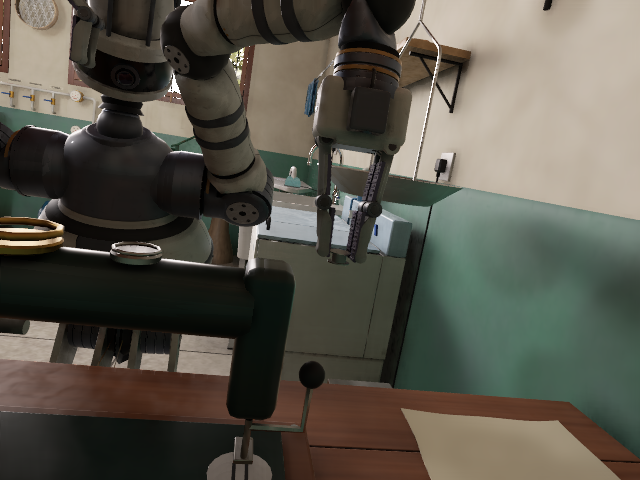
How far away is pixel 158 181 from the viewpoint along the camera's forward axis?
0.726 metres

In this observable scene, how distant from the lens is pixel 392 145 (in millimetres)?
398

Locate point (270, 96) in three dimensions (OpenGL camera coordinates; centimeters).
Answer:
(-48.2, 139.8, -422.7)

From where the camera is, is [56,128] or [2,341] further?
[56,128]

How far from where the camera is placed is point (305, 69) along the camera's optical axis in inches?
166.28

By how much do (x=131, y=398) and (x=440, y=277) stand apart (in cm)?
93.6

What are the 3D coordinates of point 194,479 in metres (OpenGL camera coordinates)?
(-0.104, -0.198, -0.360)

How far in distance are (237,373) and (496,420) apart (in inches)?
16.96

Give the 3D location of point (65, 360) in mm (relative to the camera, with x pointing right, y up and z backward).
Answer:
(-539, -255, -919)

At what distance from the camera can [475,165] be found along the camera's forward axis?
1.144 metres

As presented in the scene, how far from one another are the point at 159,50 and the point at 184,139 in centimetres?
377.0

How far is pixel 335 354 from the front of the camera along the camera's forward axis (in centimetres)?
145.2

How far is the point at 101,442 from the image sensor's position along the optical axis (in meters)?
0.383

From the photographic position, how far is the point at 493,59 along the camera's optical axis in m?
1.125

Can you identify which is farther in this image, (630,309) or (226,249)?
(226,249)

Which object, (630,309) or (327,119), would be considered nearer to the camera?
(327,119)

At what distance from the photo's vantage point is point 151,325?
1.026ft

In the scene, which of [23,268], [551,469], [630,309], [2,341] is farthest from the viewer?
[2,341]

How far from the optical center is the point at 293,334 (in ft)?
4.643

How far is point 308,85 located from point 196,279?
3928 mm

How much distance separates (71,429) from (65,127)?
4376 mm

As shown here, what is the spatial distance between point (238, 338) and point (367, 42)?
274mm

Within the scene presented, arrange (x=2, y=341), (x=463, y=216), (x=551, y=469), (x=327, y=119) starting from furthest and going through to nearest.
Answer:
(x=2, y=341), (x=463, y=216), (x=551, y=469), (x=327, y=119)
